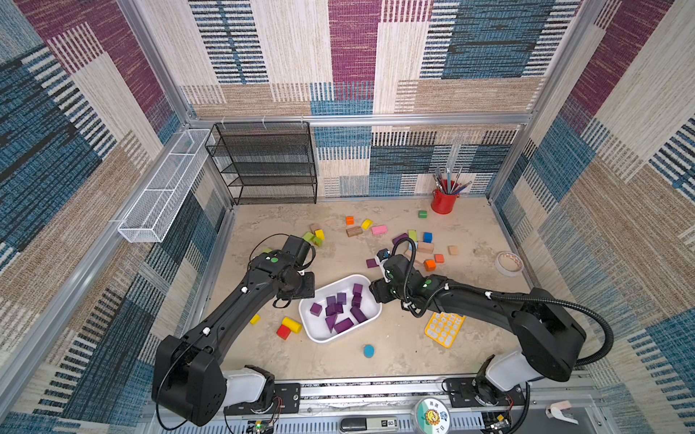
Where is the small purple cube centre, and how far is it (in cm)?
(315, 309), 89.6 cm
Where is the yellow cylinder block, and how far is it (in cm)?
(294, 326), 86.0 cm
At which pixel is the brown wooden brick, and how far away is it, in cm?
(353, 230), 110.6 cm
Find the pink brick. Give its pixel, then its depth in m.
(378, 230), 1.116 m
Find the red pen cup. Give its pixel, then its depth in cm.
(443, 204), 116.8 cm
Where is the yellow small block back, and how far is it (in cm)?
(367, 223), 114.1 cm
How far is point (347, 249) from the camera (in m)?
1.066
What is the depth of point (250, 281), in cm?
53.4
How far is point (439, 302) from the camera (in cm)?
60.4
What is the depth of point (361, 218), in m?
1.170
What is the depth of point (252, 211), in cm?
120.8
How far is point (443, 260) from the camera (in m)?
1.024
